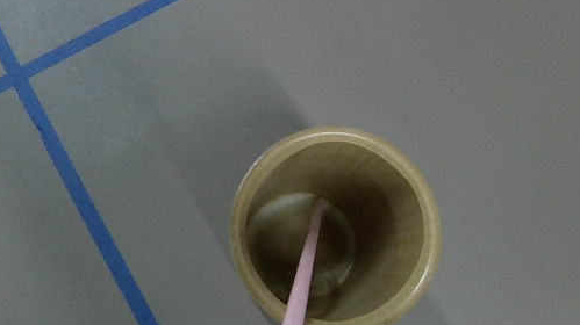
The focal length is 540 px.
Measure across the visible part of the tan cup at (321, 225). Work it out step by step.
True size: about 8.0 cm
Edges: (238, 191), (434, 273)
Size in the image = sqrt((434 - 238)^2 + (273 - 191)^2) = 212 px
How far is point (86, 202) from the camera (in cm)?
33.2
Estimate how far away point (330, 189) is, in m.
0.300
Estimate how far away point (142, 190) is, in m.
0.335
